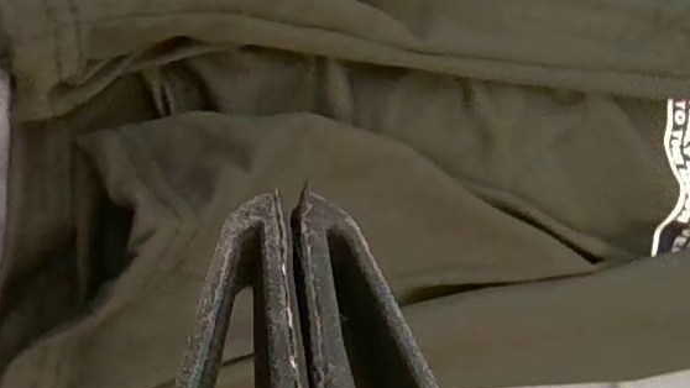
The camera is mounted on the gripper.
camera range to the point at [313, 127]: 277 mm
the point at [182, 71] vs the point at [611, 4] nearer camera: The point at [182, 71]
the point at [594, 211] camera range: 381 mm
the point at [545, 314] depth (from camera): 339 mm
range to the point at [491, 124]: 340 mm
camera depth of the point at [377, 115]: 313 mm
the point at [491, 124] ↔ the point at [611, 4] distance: 74 mm
